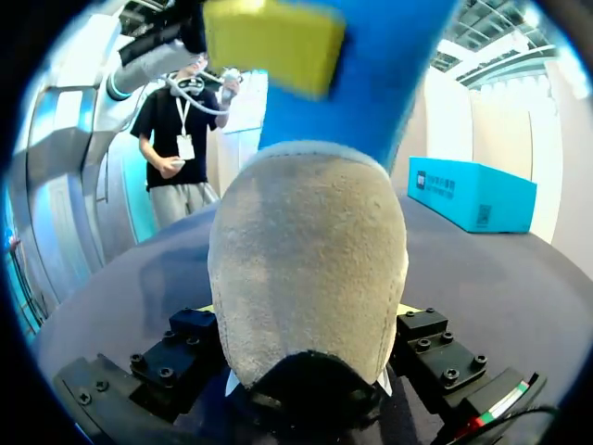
As seen in the photo, which lies farther from the camera: the spot at [463, 235] or the spot at [262, 231]?
Answer:
spot at [463, 235]
Which is nearest the camera out of the spot at [452, 180] and the shoe near [311, 269]?
Answer:
shoe near [311, 269]
Depth comparison between the spot at [388, 233] and the spot at [444, 156]: which is farther?
Answer:
spot at [444, 156]
Tell me the distance between the shoe near [311, 269] and the spot at [252, 215]. Answer in metres. Number only.
Answer:
0.026
Which sits closer to the camera, the spot at [430, 214] or the spot at [252, 215], in this frame?
Answer:
spot at [252, 215]
Distance, the spot at [262, 231] to the spot at [430, 214]? Answer in metres. Number only.
Answer:
0.474
